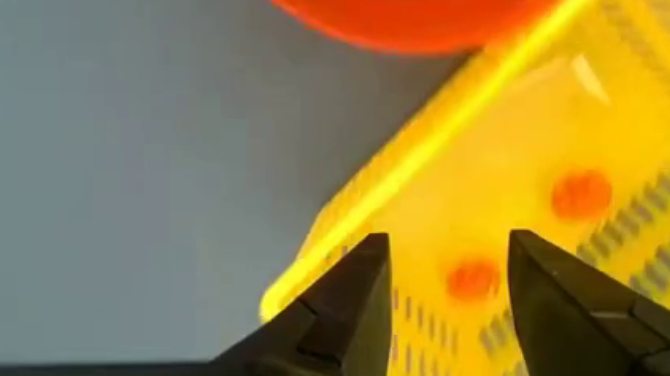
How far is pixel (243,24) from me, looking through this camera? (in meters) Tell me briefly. From where the picture was taken, pixel (243,24) is about 0.176 meters away.
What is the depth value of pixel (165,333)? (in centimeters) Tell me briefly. Looking through the camera, pixel (165,333) is about 22.8 centimeters away.
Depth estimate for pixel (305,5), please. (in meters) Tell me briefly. Pixel (305,5) lies at roughly 0.136 meters from the camera.
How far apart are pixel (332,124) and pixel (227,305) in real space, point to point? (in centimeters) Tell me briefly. The segment joining pixel (332,124) and pixel (227,305) has a length of 9.0 centimeters.
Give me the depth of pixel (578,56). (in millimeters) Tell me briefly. From the lens, pixel (578,56) is about 178 millimeters away.
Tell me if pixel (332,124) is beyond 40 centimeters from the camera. no
